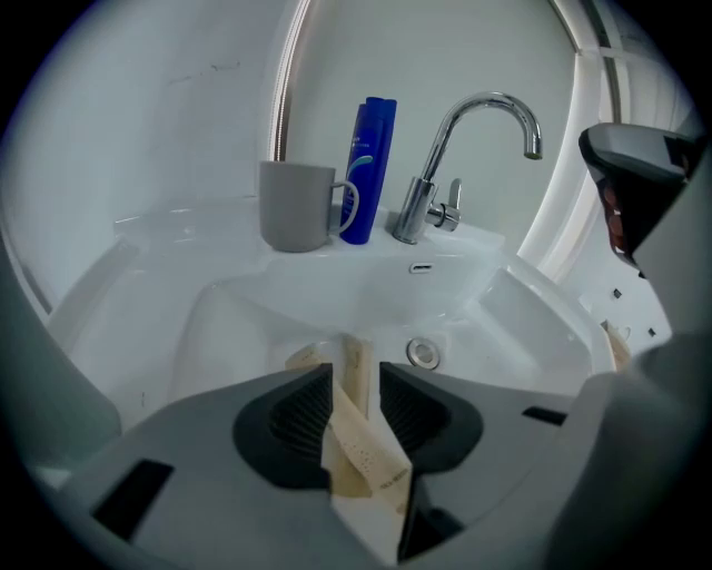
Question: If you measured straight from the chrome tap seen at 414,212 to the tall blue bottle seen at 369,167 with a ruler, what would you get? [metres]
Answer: Around 0.115m.

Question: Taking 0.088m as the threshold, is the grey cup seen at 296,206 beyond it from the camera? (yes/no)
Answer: Yes

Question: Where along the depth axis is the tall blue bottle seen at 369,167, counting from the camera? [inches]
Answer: Its depth is about 6.7in.

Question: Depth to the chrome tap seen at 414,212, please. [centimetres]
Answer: It's 25.3cm away.

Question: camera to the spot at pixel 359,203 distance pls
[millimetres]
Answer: Roughly 198mm from the viewpoint.

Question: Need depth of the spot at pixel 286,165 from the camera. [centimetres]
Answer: Estimated at 12.8cm.

